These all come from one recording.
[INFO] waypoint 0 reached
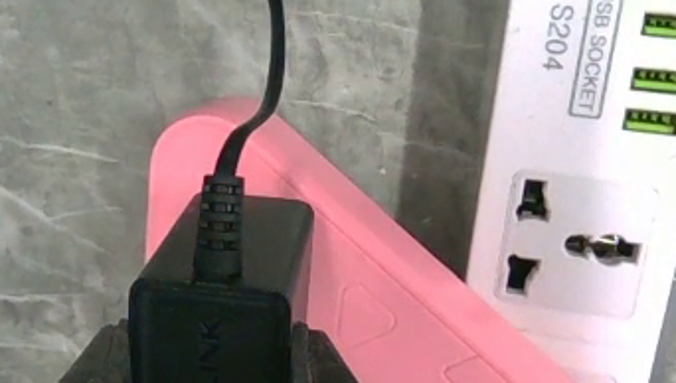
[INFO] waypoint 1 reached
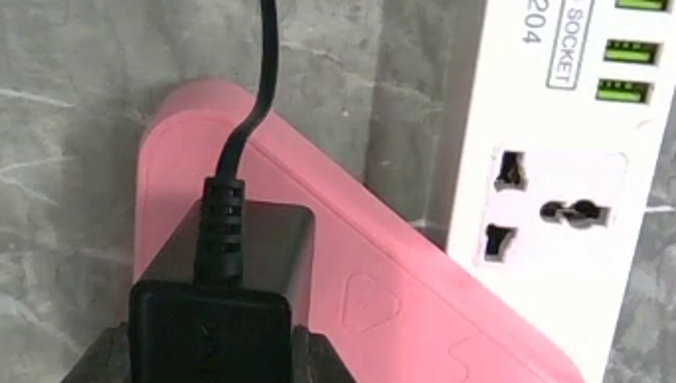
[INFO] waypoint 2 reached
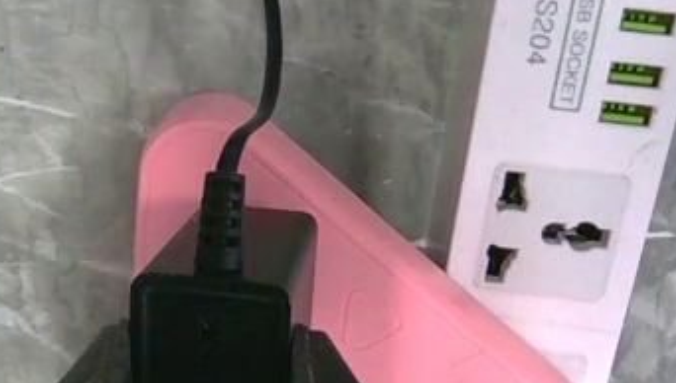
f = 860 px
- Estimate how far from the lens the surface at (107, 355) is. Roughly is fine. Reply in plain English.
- The depth is 122 mm.
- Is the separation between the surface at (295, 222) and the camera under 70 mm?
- No
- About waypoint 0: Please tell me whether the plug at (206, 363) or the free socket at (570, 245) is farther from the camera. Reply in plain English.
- The free socket is more distant.
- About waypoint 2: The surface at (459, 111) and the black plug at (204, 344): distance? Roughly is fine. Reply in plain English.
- approx 115 mm
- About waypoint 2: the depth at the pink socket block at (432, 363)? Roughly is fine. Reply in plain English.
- Close to 196 mm.
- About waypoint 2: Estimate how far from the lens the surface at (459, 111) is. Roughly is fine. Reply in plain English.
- That's 225 mm.
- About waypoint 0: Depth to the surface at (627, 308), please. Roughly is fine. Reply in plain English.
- Around 218 mm.
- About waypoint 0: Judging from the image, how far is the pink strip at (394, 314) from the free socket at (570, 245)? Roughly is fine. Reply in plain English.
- Just about 52 mm.
